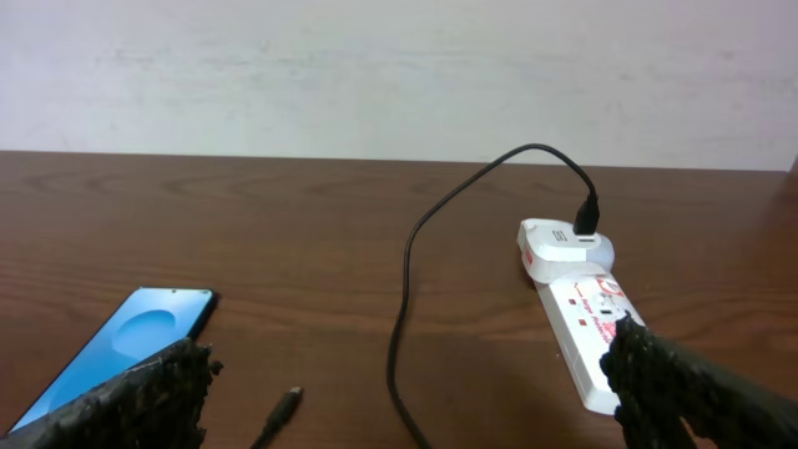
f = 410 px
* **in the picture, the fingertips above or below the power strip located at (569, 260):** below
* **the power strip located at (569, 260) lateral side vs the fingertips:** right
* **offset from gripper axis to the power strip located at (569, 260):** 139 mm to the right, 92 mm down
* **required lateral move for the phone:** left
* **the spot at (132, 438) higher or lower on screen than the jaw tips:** lower
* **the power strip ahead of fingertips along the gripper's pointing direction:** 214 mm
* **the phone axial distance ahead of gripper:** 186 mm
